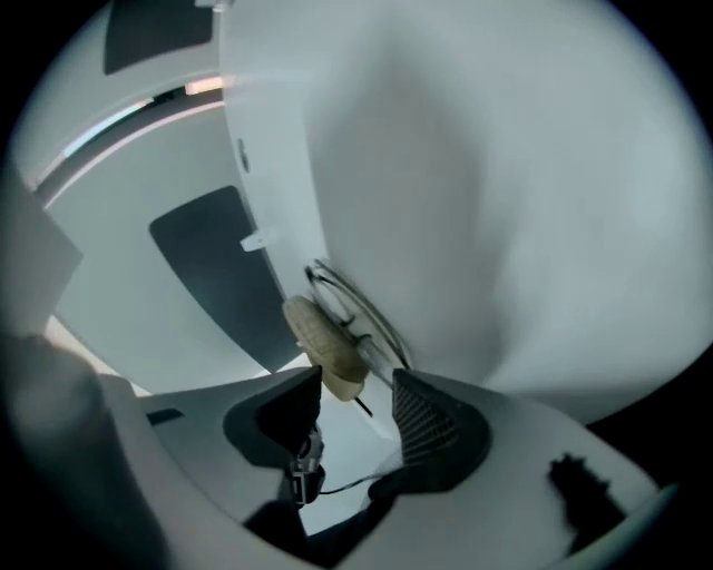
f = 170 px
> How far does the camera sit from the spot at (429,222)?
7.2 cm
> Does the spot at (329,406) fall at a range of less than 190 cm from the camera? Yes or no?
Yes
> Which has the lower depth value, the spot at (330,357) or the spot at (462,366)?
The spot at (462,366)
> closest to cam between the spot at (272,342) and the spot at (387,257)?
The spot at (387,257)
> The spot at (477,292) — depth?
6.9 cm
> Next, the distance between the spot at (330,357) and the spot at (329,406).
89.2 cm
